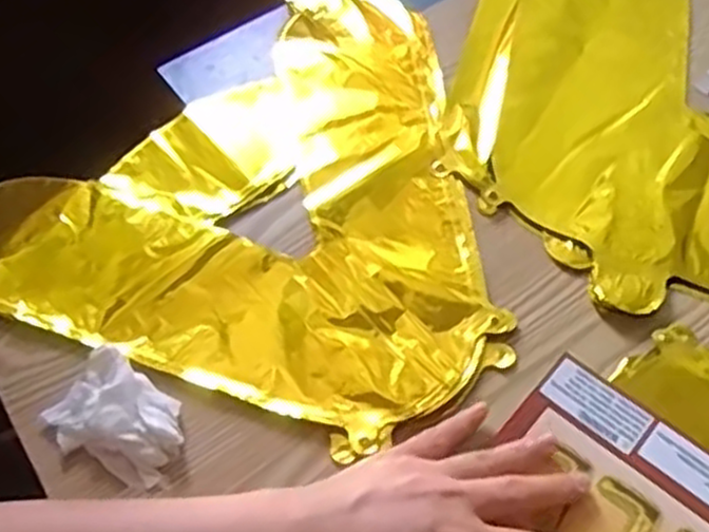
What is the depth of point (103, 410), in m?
0.435
